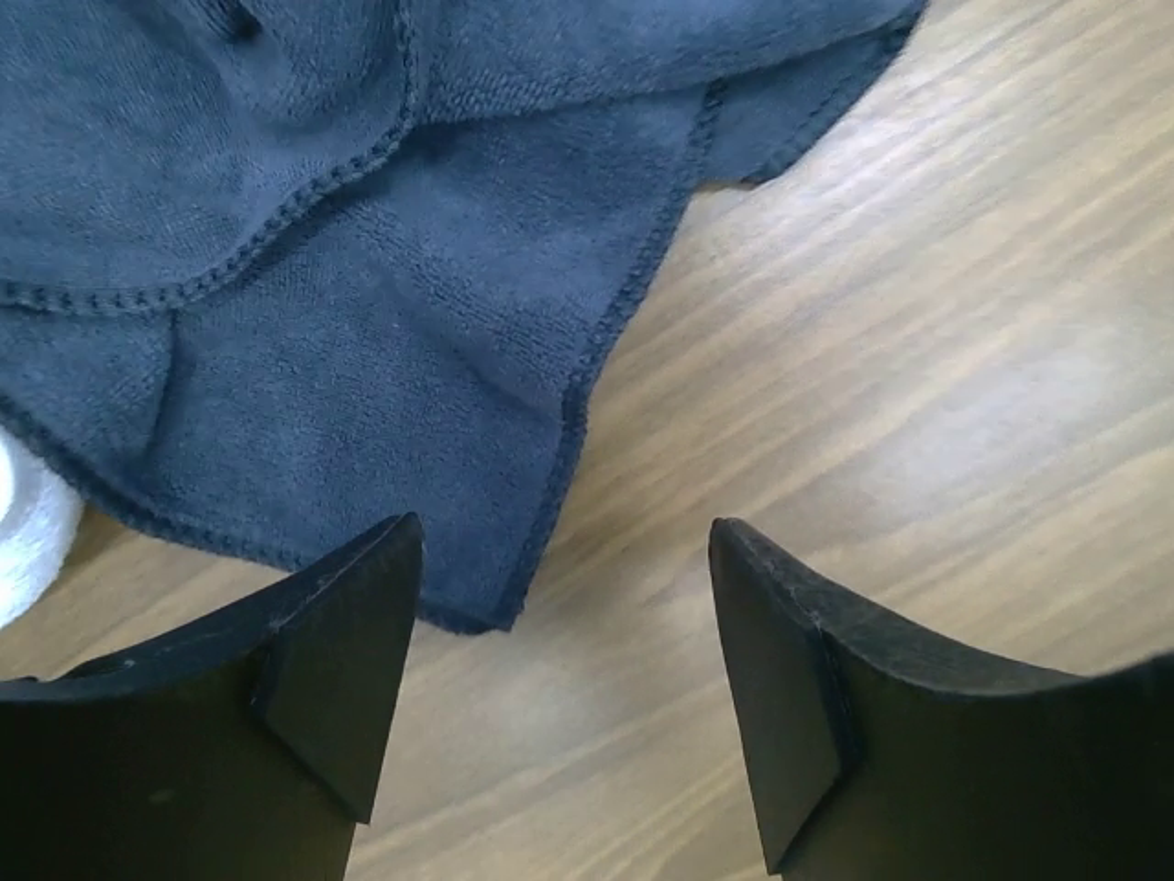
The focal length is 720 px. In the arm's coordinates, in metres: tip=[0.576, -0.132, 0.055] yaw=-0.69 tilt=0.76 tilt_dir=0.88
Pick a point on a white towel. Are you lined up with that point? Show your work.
White towel: at (39, 503)
Spot straight below the gripper: (567, 504)
Error right in the picture ≈ -0.107 m
Error up in the picture ≈ 0.007 m
Picture right, in the arm's axes = (cos(yaw), sin(yaw)) = (cos(-0.69), sin(-0.69)) = (0.771, -0.637)
Picture up, in the arm's axes = (-sin(yaw), cos(yaw)) = (0.637, 0.771)
Move = error right × picture right + error up × picture up = -0.107 × (0.771, -0.637) + 0.007 × (0.637, 0.771) = (-0.078, 0.074) m
Goal = tip + move = (0.576, -0.132) + (-0.078, 0.074) = (0.498, -0.058) m
Length of the move = √((-0.078)² + 0.074²) = 0.108 m
Lined up (within 0.02 m)? 0.108 ≥ 0.02, so no
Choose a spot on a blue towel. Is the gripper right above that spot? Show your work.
Blue towel: at (332, 252)
Spot straight below the gripper: (567, 504)
Error right in the picture ≈ -0.053 m
Error up in the picture ≈ 0.059 m
Picture right, in the arm's axes = (cos(yaw), sin(yaw)) = (cos(-0.69), sin(-0.69)) = (0.771, -0.637)
Picture up, in the arm's axes = (-sin(yaw), cos(yaw)) = (0.637, 0.771)
Move = error right × picture right + error up × picture up = -0.053 × (0.771, -0.637) + 0.059 × (0.637, 0.771) = (-0.003, 0.079) m
Goal = tip + move = (0.576, -0.132) + (-0.003, 0.079) = (0.573, -0.053) m
Length of the move = √((-0.003)² + 0.079²) = 0.079 m
Lined up (within 0.02 m)? 0.079 ≥ 0.02, so no
